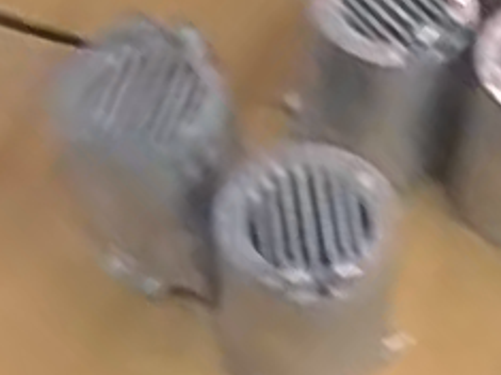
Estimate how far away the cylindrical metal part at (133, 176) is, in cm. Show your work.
Endpoints: (117, 23), (210, 301)
Actual span ≈ 15.5 cm
Span in pixels = √((210 - 117)² + (301 - 23)²) = 293 px
Focal length ≈ 1190 px
Distance = focal length × actual span / span in pixels = 1190 × 15.5 / 293 = 63.0 cm
